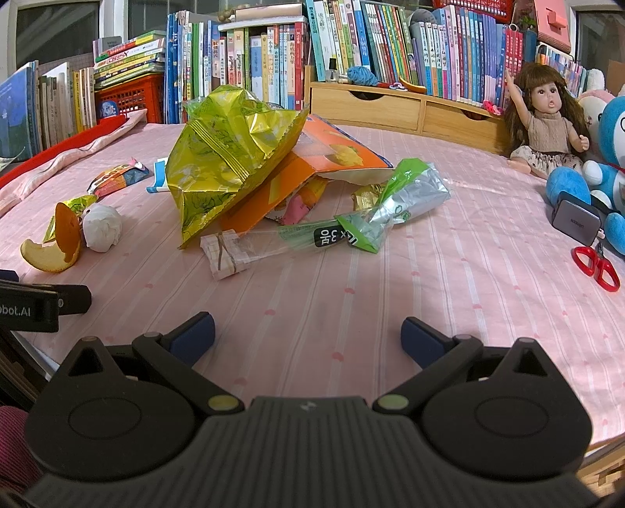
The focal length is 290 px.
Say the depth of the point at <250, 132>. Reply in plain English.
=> About 21.1 centimetres from the camera.
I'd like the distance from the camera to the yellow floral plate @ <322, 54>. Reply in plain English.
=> I can't see the yellow floral plate here.
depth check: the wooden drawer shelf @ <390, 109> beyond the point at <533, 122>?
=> yes
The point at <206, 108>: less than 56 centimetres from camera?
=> yes
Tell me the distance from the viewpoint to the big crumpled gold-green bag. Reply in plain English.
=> The depth is 21.4 centimetres.
